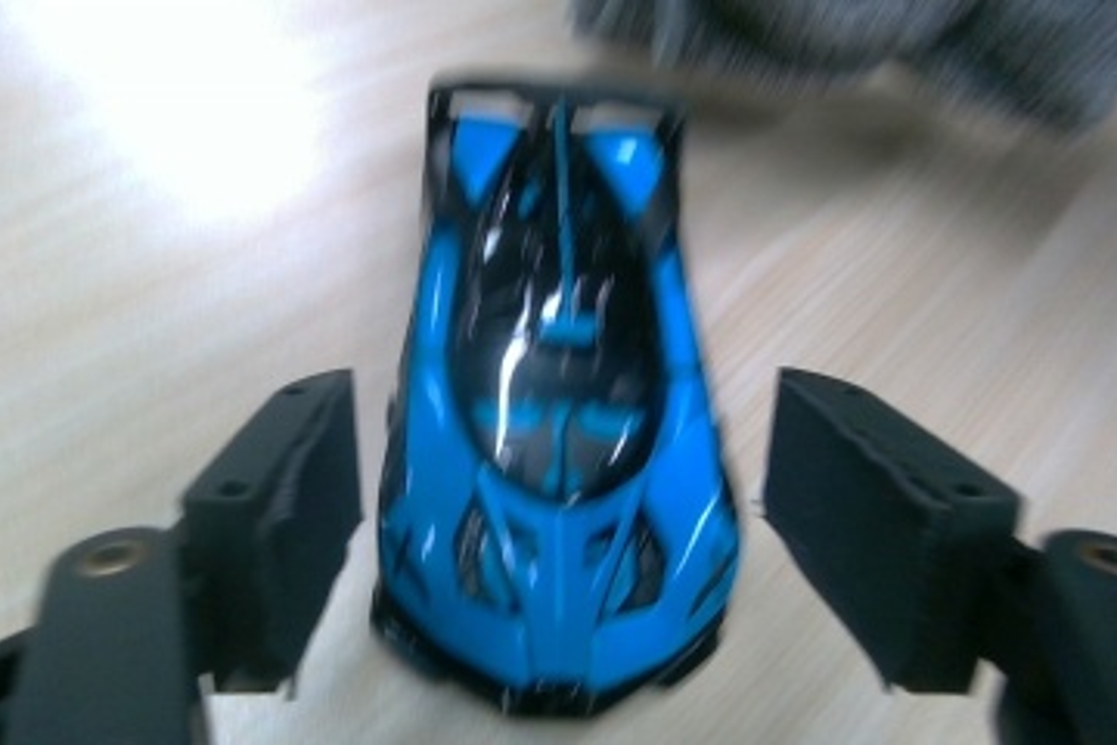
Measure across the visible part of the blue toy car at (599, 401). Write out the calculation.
True span ≈ 6.3 cm
Edges: (398, 390), (708, 408)
Span in the image = sqrt((708 - 398)^2 + (408 - 390)^2) = 311 px
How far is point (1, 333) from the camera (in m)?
0.158
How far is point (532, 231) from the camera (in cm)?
15.4
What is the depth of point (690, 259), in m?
0.196
